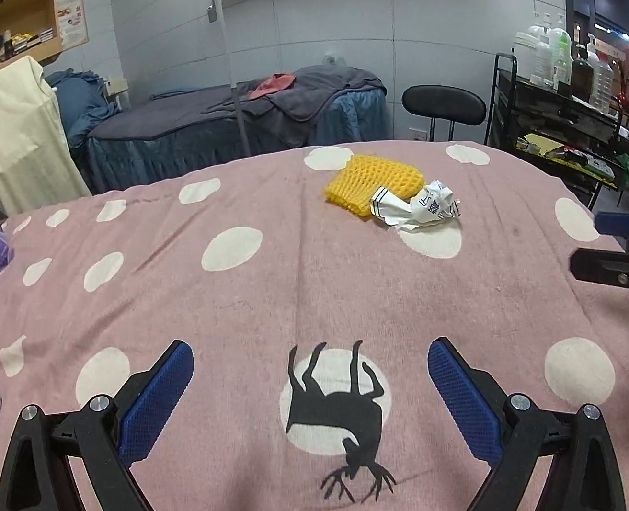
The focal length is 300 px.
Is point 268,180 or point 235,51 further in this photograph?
point 235,51

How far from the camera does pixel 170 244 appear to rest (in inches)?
12.63

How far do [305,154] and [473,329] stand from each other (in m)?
0.326

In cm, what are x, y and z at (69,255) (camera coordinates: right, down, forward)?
(-39.6, -0.1, 35.4)

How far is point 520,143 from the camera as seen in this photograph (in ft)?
1.727

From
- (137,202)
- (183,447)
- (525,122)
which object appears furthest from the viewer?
(525,122)

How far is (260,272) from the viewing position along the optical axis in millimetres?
260

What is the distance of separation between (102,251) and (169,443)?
0.319 m

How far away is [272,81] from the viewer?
74.9 cm

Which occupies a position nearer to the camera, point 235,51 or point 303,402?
point 303,402

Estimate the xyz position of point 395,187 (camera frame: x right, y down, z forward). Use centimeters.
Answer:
(8.3, -7.0, 28.8)

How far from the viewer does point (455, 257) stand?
0.806 ft

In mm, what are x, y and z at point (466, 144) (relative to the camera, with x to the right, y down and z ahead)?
(239, -175, 395)

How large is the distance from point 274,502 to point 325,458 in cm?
3.8

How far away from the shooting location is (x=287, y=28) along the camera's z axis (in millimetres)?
1128

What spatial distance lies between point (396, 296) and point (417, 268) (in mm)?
36

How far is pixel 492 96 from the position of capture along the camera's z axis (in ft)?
2.922

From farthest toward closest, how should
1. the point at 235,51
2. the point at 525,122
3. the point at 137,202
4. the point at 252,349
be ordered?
the point at 235,51 → the point at 525,122 → the point at 137,202 → the point at 252,349

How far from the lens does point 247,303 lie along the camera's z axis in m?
0.235

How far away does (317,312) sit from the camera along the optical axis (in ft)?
0.705

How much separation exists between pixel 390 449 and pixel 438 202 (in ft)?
0.700

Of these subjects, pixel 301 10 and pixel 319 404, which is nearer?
pixel 319 404

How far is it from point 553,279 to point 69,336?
49.7 centimetres
